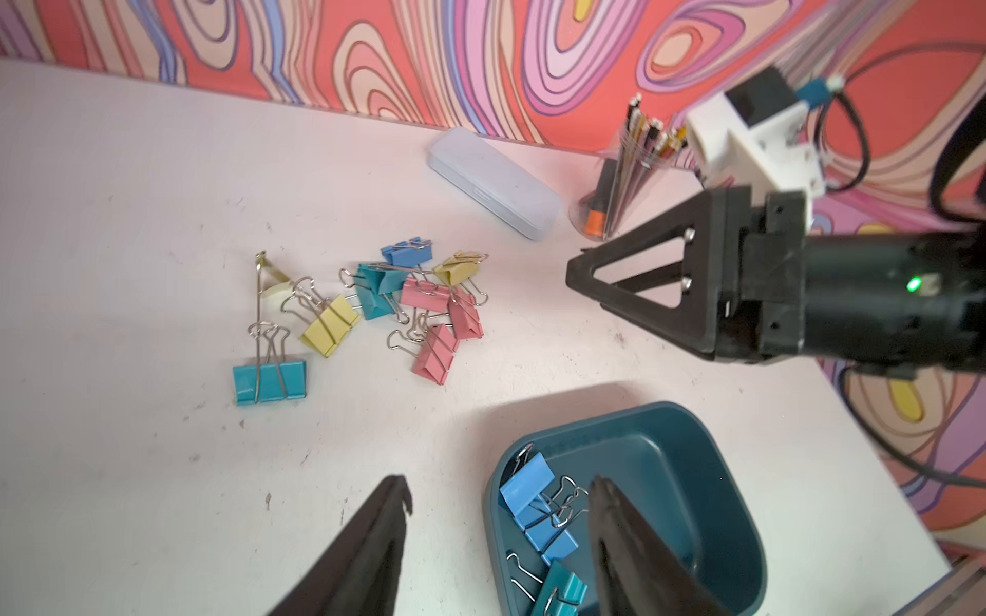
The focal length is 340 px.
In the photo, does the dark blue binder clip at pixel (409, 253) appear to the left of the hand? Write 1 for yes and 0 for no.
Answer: 1
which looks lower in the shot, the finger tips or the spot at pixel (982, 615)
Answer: the spot at pixel (982, 615)
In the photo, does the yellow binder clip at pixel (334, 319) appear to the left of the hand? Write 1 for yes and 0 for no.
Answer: 1
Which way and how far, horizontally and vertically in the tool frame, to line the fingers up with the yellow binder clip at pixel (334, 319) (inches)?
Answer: left: 6.1, then down: 3.0
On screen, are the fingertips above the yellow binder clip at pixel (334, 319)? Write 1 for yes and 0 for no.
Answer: 0
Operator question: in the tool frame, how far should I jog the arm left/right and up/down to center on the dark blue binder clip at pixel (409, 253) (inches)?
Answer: left: 3.9, then down: 1.7
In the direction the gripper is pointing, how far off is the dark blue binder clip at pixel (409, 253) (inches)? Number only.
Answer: 12.4
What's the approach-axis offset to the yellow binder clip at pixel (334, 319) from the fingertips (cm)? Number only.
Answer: 22.9
